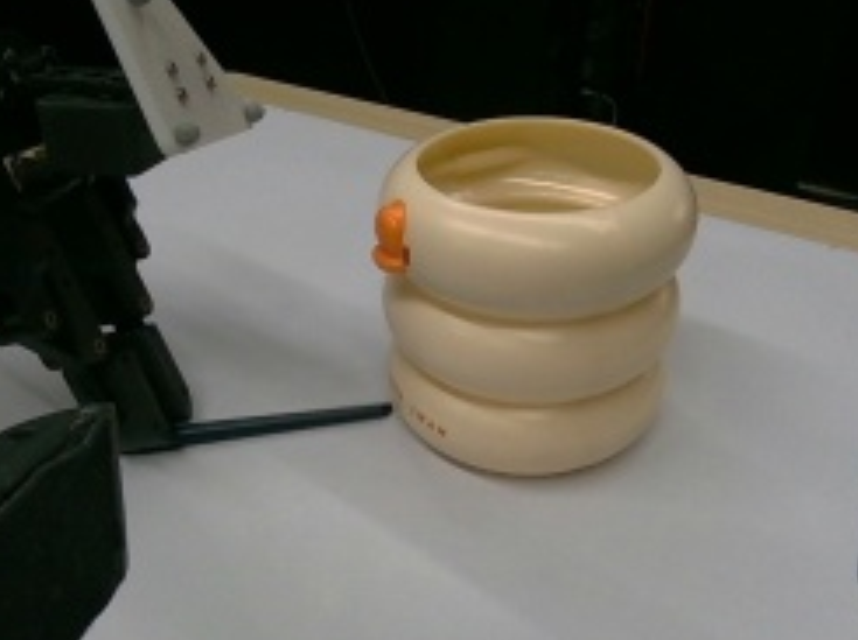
### how far is it the small orange knob at (393, 236) to the pencil at (288, 421)
Round it. Spell it out.
ten centimetres

### Width across the holder, please. Round it. Spell it out.
ten centimetres

### I'd like to know which is nearer the camera: the pencil or the small orange knob.
the small orange knob

